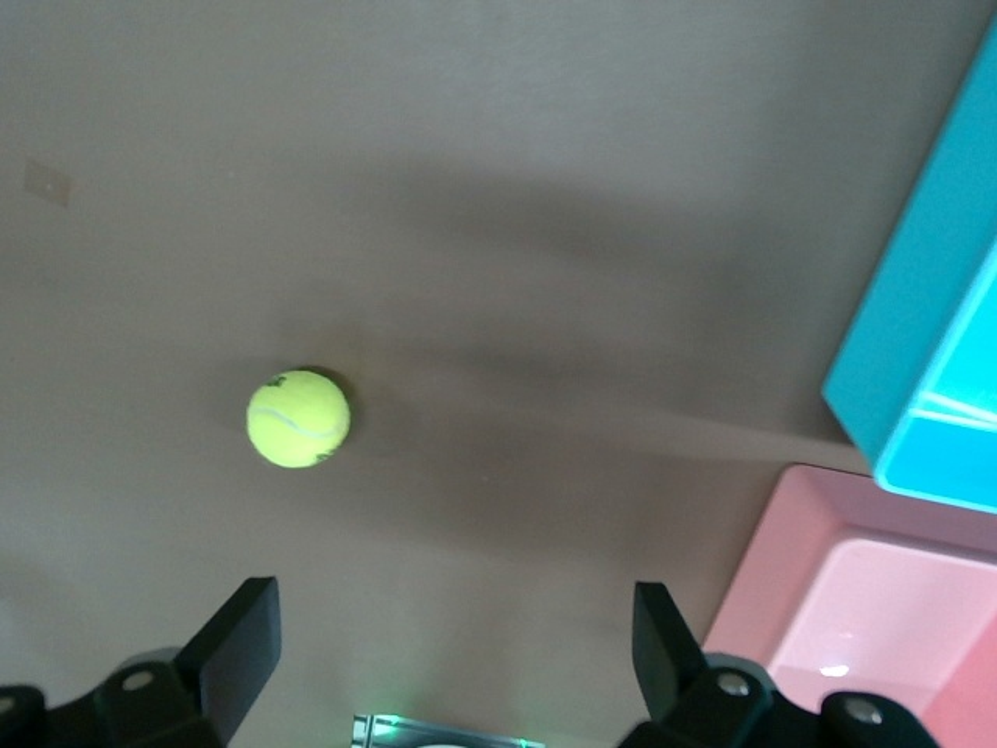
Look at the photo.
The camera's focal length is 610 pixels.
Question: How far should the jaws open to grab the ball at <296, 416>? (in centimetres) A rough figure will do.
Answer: 7 cm.

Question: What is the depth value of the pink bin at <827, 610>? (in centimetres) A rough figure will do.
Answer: 51 cm.

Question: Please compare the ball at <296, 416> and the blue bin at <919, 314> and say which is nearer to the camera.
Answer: The blue bin.

